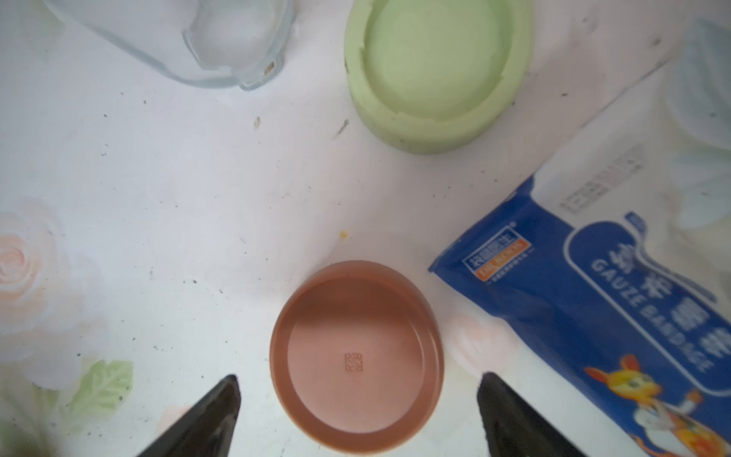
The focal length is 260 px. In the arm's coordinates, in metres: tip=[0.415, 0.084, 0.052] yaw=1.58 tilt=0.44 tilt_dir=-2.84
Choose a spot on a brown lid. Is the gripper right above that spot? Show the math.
Brown lid: pixel (356, 348)
Where the gripper would land: (367, 354)
Error right in the picture ≈ -0.005 m
Error up in the picture ≈ 0.002 m
Picture right, in the arm's axes = (cos(yaw), sin(yaw)) = (cos(1.58), sin(1.58)) = (-0.009, 1.000)
Picture up, in the arm's axes = (-sin(yaw), cos(yaw)) = (-1.000, -0.009)
Move = error right × picture right + error up × picture up = -0.005 × (-0.009, 1.000) + 0.002 × (-1.000, -0.009) = (-0.002, -0.005) m
Goal = tip + move = (0.415, 0.084) + (-0.002, -0.005) = (0.413, 0.079) m
Distance to move = √((-0.002)² + (-0.005)²) = 0.005 m
Lined up (within 0.02 m)? 0.005 < 0.02, so yes
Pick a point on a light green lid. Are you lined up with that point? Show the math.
Light green lid: pixel (439, 72)
Where the gripper would land: (367, 354)
Error right in the picture ≈ 0.033 m
Error up in the picture ≈ 0.124 m
Picture right, in the arm's axes = (cos(yaw), sin(yaw)) = (cos(1.58), sin(1.58)) = (-0.009, 1.000)
Picture up, in the arm's axes = (-sin(yaw), cos(yaw)) = (-1.000, -0.009)
Move = error right × picture right + error up × picture up = 0.033 × (-0.009, 1.000) + 0.124 × (-1.000, -0.009) = (-0.124, 0.032) m
Goal = tip + move = (0.415, 0.084) + (-0.124, 0.032) = (0.291, 0.116) m
Distance to move = √((-0.124)² + 0.032²) = 0.128 m
Lined up (within 0.02 m)? 0.128 ≥ 0.02, so no
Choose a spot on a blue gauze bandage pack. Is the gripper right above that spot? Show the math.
Blue gauze bandage pack: pixel (593, 297)
Where the gripper would land: (367, 354)
Error right in the picture ≈ 0.084 m
Error up in the picture ≈ 0.031 m
Picture right, in the arm's axes = (cos(yaw), sin(yaw)) = (cos(1.58), sin(1.58)) = (-0.009, 1.000)
Picture up, in the arm's axes = (-sin(yaw), cos(yaw)) = (-1.000, -0.009)
Move = error right × picture right + error up × picture up = 0.084 × (-0.009, 1.000) + 0.031 × (-1.000, -0.009) = (-0.032, 0.084) m
Goal = tip + move = (0.415, 0.084) + (-0.032, 0.084) = (0.383, 0.168) m
Distance to move = √((-0.032)² + 0.084²) = 0.090 m
Lined up (within 0.02 m)? 0.090 ≥ 0.02, so no
